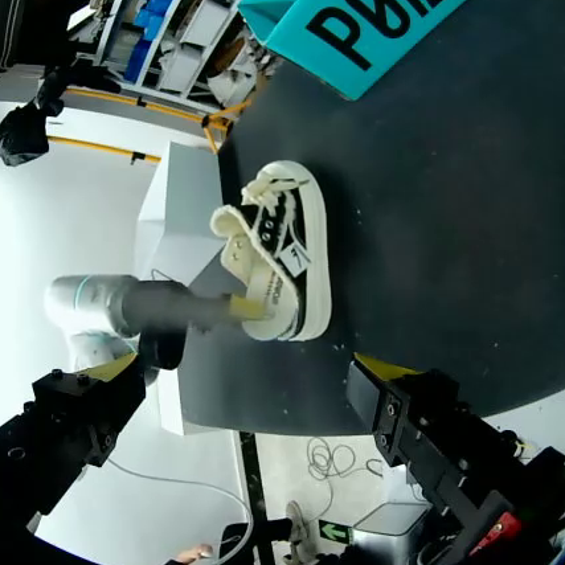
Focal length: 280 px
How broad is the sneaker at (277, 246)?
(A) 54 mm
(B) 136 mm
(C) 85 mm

B

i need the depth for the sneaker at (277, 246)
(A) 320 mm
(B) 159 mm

A

